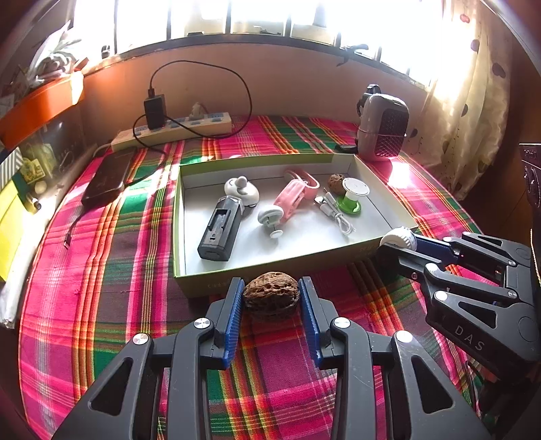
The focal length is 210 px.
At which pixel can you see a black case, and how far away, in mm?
(221, 229), 177 mm

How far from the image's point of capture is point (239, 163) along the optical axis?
23.9cm

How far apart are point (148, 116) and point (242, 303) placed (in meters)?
0.398

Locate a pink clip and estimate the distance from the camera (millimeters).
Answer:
(293,196), 213 millimeters

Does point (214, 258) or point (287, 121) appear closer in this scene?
point (214, 258)

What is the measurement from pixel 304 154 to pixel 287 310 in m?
0.209

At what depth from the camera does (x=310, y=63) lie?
387 millimetres

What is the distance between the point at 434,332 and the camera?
14.0 cm

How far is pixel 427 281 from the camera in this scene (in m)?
0.095

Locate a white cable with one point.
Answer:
(335,213)

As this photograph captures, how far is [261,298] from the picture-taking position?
10.2 cm

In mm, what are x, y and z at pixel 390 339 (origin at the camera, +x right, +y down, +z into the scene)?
(50, 46, 68)

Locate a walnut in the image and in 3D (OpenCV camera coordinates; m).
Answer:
(271, 293), at (0.001, 0.032, 0.101)

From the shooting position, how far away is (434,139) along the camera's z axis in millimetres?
525

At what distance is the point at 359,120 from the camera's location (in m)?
0.530

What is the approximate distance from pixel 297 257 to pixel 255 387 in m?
0.100

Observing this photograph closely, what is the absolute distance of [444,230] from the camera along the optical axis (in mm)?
241

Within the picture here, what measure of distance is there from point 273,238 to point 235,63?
0.429 m

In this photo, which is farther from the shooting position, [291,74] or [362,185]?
[291,74]

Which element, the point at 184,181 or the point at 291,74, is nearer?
the point at 184,181

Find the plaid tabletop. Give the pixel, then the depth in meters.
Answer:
[101,271], 0.156 meters

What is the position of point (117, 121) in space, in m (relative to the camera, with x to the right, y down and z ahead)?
(-0.383, -0.272, 0.366)

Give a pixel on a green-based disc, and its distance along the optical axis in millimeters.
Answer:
(353, 196), 226 millimeters
